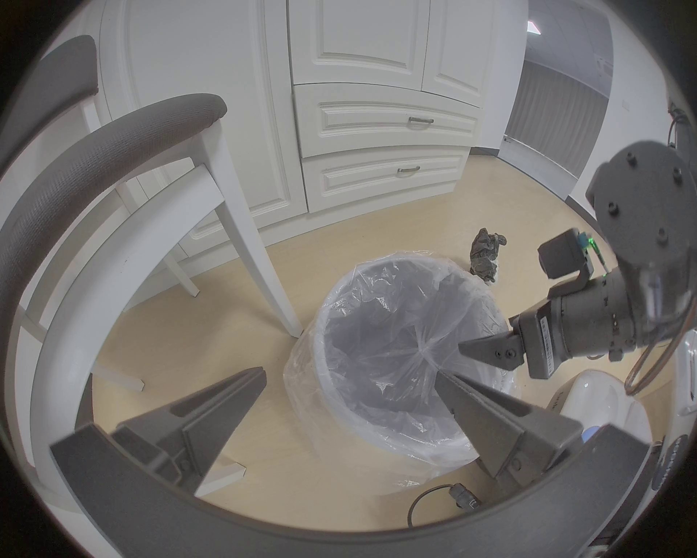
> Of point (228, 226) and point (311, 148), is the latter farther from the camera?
Yep.
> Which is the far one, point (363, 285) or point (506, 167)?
Point (506, 167).
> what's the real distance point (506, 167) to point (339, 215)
About 2102mm.
